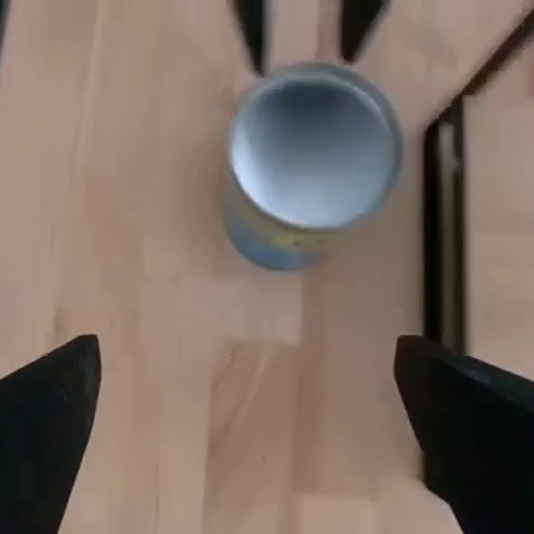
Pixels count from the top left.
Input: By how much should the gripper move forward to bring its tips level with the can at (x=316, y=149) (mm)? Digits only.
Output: 76
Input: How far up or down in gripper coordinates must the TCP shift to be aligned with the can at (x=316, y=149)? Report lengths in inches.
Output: up: 1.4
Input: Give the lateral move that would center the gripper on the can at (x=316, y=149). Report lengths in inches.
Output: right: 1.0
